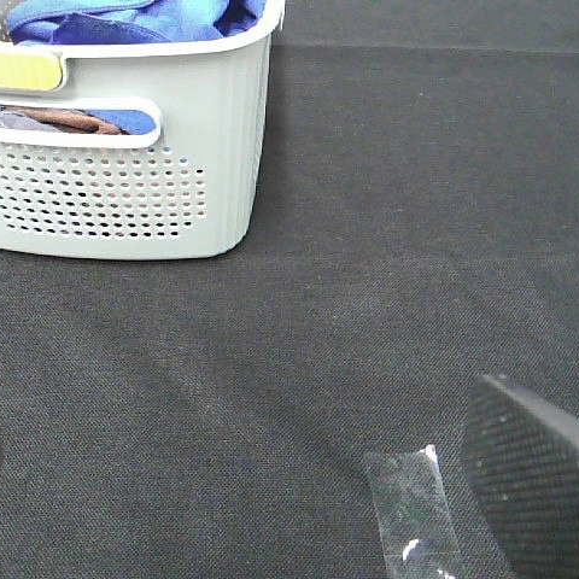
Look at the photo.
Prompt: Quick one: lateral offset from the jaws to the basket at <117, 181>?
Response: 0.074 m to the left

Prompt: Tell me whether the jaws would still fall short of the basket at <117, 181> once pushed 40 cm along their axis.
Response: no

